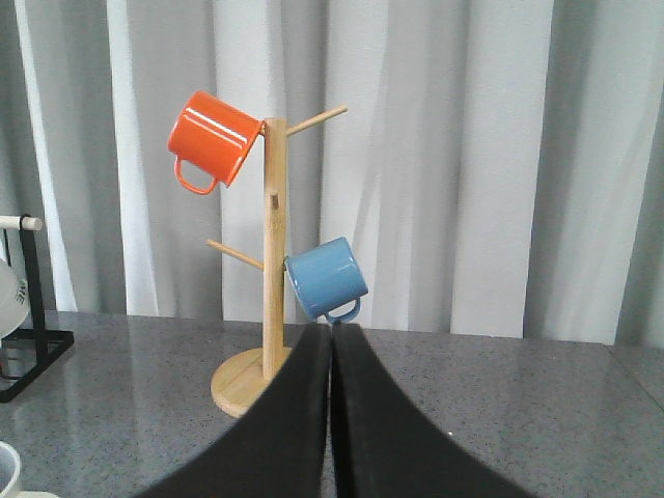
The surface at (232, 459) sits 68 mm from the camera.
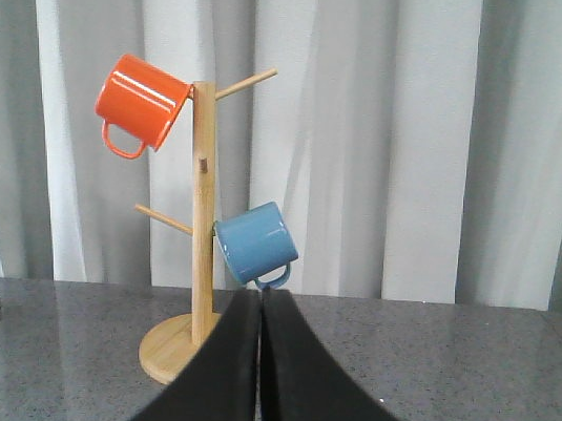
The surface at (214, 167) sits 506 mm from the camera.
